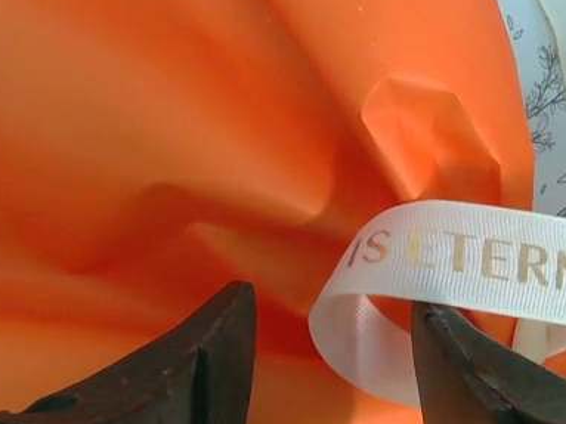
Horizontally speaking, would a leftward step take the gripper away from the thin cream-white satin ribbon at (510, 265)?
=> yes
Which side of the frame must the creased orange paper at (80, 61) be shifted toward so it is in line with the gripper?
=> right
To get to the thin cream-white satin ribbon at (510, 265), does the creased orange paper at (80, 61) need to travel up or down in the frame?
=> down
